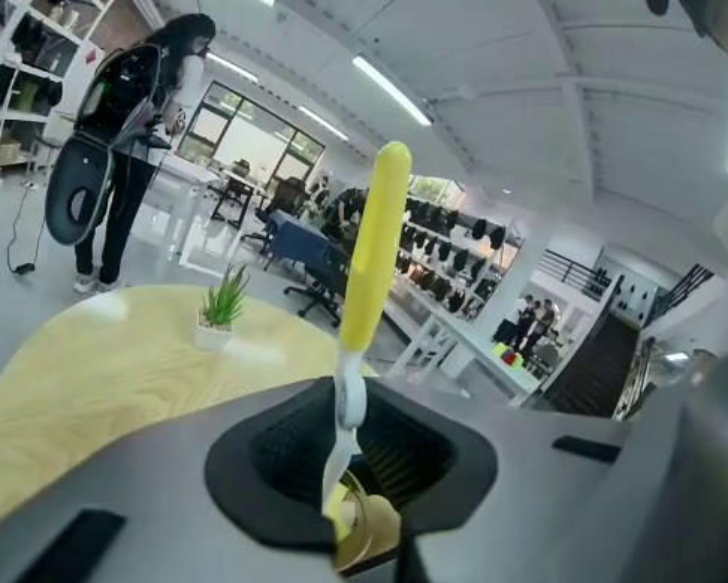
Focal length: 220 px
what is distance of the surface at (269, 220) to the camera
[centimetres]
263.1 cm

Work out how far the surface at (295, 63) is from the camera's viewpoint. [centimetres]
249.3 cm

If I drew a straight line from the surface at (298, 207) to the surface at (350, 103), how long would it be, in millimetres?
2240 mm

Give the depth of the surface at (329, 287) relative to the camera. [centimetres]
207.2 cm

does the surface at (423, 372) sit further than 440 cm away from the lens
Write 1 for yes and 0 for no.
0

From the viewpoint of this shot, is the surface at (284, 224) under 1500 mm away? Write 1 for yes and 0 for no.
0

